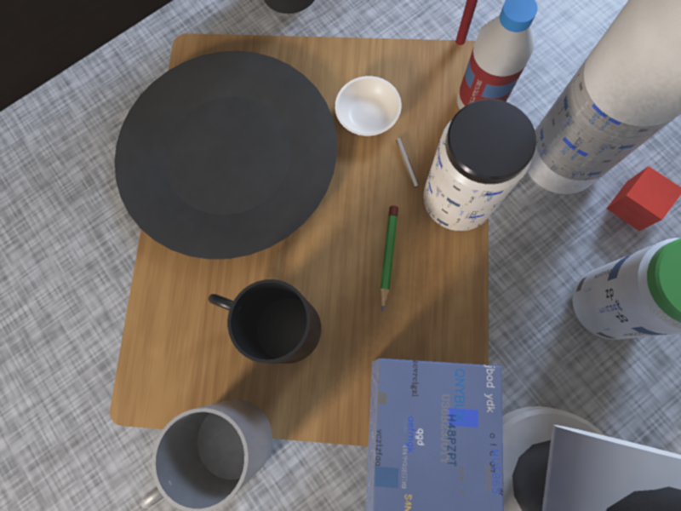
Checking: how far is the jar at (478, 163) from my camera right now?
387 mm
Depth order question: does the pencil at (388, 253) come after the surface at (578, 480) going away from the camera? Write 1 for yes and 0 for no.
1
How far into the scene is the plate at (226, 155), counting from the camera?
560 mm
